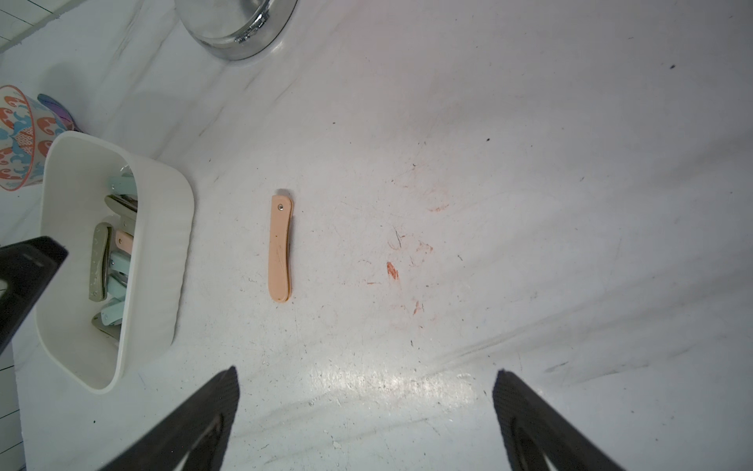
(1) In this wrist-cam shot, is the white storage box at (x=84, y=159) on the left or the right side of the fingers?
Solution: Left.
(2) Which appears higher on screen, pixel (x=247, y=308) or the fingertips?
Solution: Pixel (x=247, y=308).
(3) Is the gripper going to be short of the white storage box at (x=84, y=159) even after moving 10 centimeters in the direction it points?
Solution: Yes.
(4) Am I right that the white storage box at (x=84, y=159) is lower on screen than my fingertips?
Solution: No.
